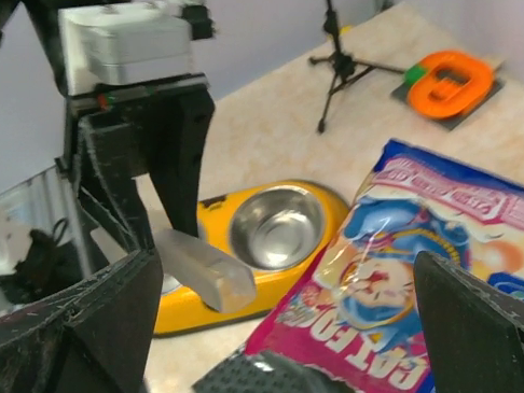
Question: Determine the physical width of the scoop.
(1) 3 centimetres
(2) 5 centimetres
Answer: 1

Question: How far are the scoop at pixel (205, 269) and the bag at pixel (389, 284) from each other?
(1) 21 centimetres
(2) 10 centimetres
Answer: 1

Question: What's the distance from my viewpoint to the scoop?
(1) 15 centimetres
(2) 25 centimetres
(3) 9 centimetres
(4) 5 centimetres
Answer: 2

